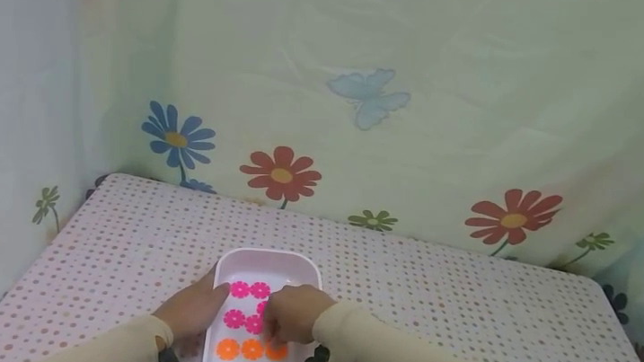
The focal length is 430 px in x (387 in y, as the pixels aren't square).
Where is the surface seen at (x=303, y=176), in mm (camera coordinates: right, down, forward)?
(-36, -10, 798)

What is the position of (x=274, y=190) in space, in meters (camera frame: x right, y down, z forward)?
(-0.095, 0.021, 0.842)

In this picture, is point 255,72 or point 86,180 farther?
point 86,180

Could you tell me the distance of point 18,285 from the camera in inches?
24.60

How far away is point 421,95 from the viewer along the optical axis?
648 millimetres

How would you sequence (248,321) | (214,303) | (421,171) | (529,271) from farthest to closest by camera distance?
(529,271) → (421,171) → (248,321) → (214,303)

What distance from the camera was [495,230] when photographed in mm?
850

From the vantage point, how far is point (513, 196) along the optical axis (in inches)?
30.92

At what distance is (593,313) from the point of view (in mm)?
850

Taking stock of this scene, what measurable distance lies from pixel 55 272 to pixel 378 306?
532mm

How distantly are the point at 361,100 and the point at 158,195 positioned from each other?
461 millimetres

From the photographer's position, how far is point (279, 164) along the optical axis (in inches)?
30.76

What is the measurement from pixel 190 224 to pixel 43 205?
0.251 metres

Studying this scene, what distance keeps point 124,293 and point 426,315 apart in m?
0.495

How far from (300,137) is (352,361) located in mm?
394

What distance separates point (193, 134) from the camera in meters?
0.748

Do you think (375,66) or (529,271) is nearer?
(375,66)

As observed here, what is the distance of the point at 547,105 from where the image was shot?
650mm

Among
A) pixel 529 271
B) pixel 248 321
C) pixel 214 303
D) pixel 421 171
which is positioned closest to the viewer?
pixel 214 303

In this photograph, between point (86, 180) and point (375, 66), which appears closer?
point (375, 66)

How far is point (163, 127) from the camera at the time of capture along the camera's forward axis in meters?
0.763

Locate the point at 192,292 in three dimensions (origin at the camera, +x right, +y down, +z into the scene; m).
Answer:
(-0.184, 0.175, 0.601)

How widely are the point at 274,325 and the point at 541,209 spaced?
51.6 centimetres
